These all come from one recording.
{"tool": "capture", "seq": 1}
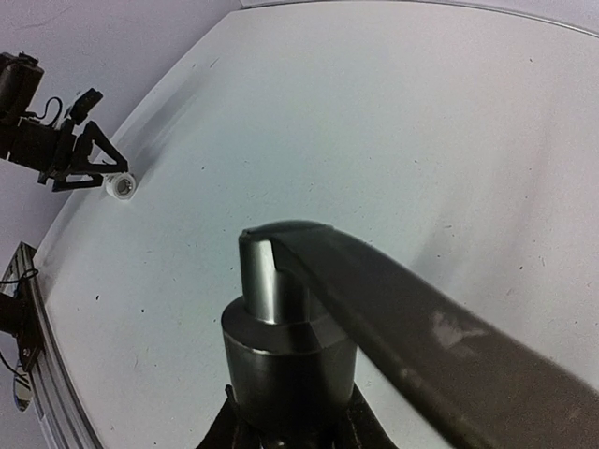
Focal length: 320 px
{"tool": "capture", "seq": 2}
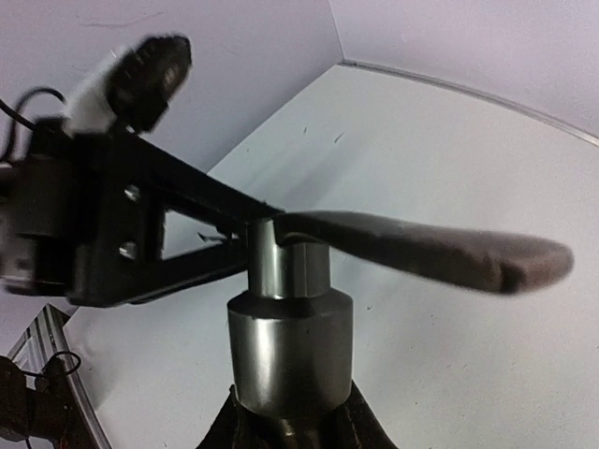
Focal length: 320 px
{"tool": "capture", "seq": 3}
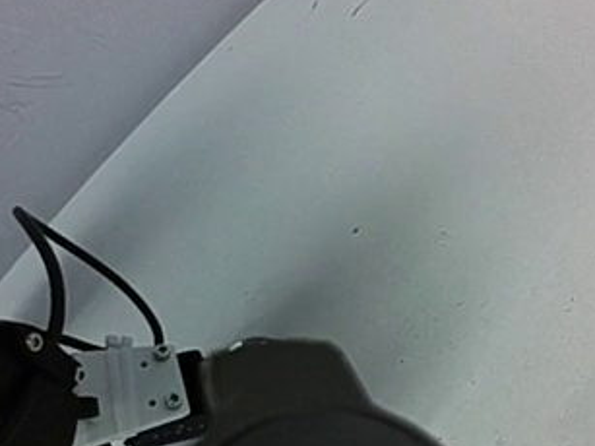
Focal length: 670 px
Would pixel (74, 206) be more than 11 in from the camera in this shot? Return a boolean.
true

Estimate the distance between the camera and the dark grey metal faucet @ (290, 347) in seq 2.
about 2.5 in

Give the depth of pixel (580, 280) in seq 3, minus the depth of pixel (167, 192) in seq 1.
-2.5 in

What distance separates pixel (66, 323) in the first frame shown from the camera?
about 14.4 in

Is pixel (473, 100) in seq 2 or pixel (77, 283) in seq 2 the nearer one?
pixel (77, 283) in seq 2

